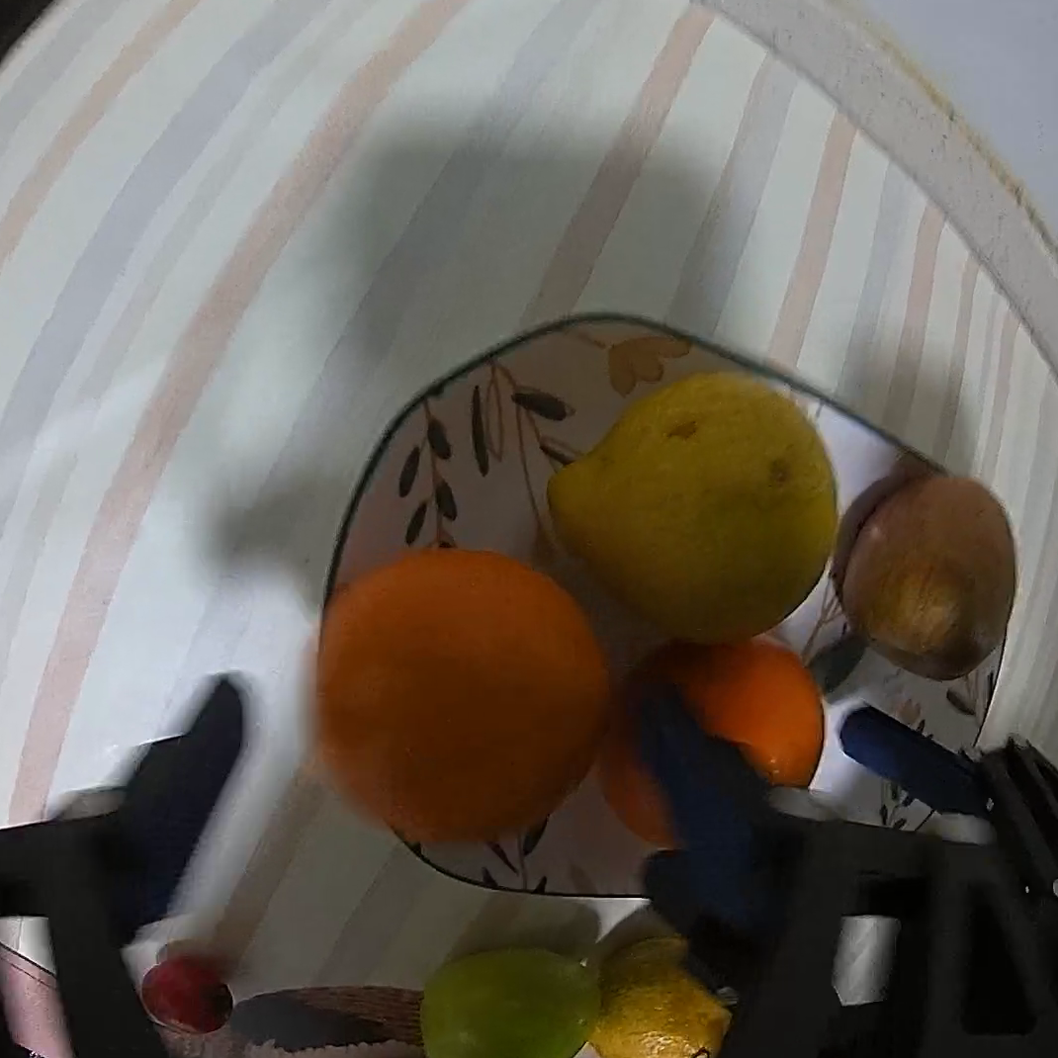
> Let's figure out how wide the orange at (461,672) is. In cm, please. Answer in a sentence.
The orange at (461,672) has a width of 5.6cm.
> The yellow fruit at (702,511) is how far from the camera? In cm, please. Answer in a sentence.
The yellow fruit at (702,511) is at a depth of 10.5cm.
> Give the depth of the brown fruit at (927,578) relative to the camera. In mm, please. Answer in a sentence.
The brown fruit at (927,578) has a depth from the camera of 127mm.
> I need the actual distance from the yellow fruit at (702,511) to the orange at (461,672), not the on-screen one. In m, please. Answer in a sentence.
The direct distance between the yellow fruit at (702,511) and the orange at (461,672) works out to 0.053m.
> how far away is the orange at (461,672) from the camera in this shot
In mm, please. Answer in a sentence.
Relative to the camera, the orange at (461,672) sits at a depth of 101mm.
